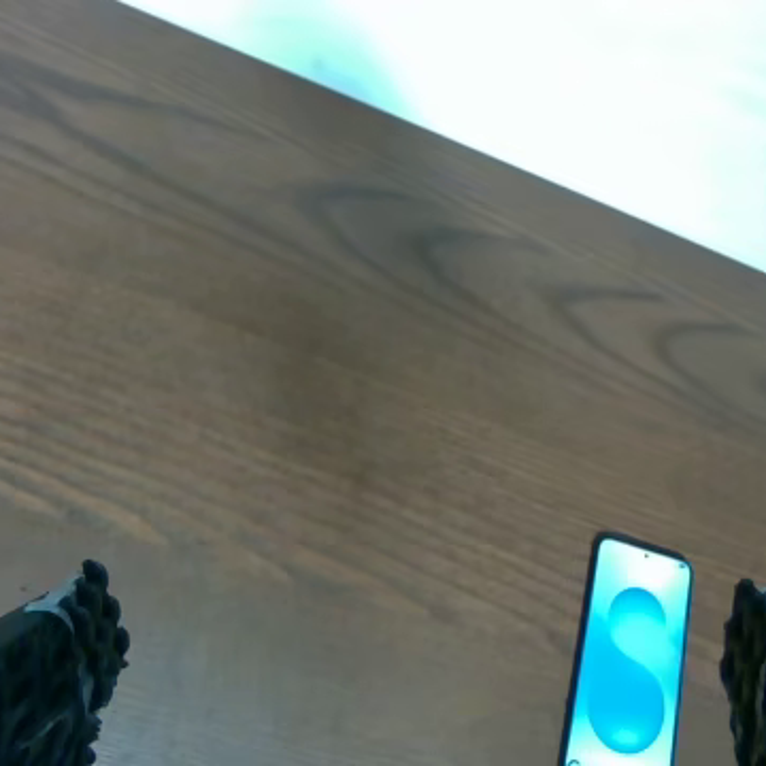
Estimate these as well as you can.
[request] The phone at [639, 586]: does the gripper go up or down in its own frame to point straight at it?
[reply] Down
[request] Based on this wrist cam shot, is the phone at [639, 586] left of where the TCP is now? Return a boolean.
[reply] False
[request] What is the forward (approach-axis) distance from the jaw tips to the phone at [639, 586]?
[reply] 11.4 in
